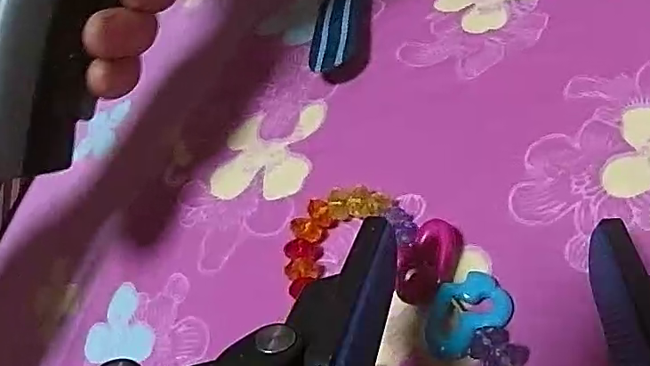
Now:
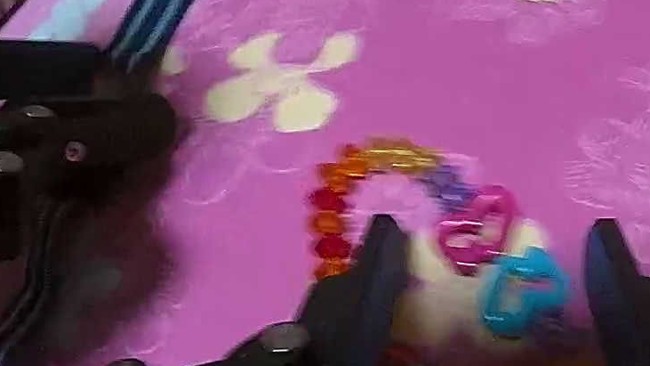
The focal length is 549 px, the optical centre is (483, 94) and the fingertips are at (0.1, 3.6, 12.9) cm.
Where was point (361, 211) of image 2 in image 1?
[327, 256]
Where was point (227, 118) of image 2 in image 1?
[226, 196]
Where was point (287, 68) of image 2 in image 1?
[271, 143]
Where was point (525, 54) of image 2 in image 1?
[473, 86]
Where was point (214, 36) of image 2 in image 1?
[213, 127]
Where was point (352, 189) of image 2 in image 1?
[323, 237]
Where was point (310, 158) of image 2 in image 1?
[289, 218]
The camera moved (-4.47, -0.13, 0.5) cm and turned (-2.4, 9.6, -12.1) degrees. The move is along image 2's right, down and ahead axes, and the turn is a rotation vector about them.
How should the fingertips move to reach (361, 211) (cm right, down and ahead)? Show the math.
In image 1: (327, 256)
Lens distortion: large, but it mostly cancels out here
Without the rotation = (327, 256) rotated by (2.4, -9.6, 12.1) degrees = (194, 193)
Parallax in x = 194 - 361 = -167 px
Pixels from centre = 194 - 483 = -289 px
Depth = (focal length × move right - pixels from centre × move ahead) / parallax = (549 × (-4.47) - (-289) × 0.5) / (-167) = (-2454.03 - (-144.5)) / (-167) = -2309.53 / (-167) = 13.8 cm
Right of the camera = (x - centre x) × depth / focal length = (361 - 483) × 13.8 / 549 = -3.1 cm
Down from the camera = (y - centre y) × depth / focal length = (211 - 94) × 13.8 / 549 = 2.9 cm
From the fingertips = (right, down, depth) - fingertips = (-3.1, 2.9, 13.8) - (0.1, 3.6, 12.9) = (-3.2, -0.7, 0.9) cm
Would the fingertips close on that exact spot? maybe
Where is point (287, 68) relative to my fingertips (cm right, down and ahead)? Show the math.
In image 1: (271, 143)
Lens distortion: small
Without the rotation = (271, 143) rotated by (2.4, -9.6, 12.1) degrees = (154, 64)
Parallax in x = 154 - 287 = -133 px
Pixels from centre = 154 - 483 = -329 px
Depth = (focal length × move right - pixels from centre × move ahead) / parallax = (549 × (-4.47) - (-329) × 0.5) / (-133) = (-2454.03 - (-164.5)) / (-133) = -2289.53 / (-133) = 17.2 cm
Right of the camera ≈ -6.4 cm
Down from the camera ≈ -0.9 cm
From the fingertips = (right, down, depth) - fingertips = (-6.4, -0.9, 17.2) - (0.1, 3.6, 12.9) = (-6.5, -4.5, 4.3) cm
Would the fingertips close on that exact spot? no
